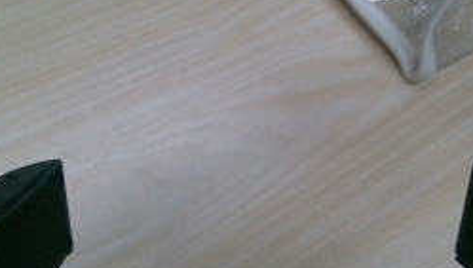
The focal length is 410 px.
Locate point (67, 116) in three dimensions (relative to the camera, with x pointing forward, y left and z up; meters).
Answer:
(0.183, 0.076, 0.008)

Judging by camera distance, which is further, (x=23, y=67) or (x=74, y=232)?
(x=23, y=67)

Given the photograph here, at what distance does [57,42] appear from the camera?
0.200 m

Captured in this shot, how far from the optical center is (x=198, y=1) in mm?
215

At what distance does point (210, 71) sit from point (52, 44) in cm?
7.8

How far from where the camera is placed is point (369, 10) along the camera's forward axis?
0.208m

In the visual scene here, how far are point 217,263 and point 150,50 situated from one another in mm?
106

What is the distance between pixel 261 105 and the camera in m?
0.189

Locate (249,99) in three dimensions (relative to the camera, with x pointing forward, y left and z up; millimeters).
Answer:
(190, -6, 15)

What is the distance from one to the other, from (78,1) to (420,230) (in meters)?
0.194

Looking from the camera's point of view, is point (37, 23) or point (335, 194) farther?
point (37, 23)

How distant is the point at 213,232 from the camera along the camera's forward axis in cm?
16.2

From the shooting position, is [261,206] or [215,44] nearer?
[261,206]

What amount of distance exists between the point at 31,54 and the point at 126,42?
0.045 metres

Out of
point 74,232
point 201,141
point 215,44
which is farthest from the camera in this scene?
point 215,44

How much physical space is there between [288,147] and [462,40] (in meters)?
0.107

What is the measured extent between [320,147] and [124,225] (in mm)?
89

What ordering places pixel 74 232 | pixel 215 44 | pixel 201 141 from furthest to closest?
pixel 215 44 → pixel 201 141 → pixel 74 232

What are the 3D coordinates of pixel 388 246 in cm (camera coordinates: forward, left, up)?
(16.3, -6.0, -4.5)

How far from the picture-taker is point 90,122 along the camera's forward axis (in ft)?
0.596

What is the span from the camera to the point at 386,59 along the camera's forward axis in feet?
0.666

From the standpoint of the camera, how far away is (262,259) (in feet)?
0.520

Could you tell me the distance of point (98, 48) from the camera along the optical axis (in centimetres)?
20.0
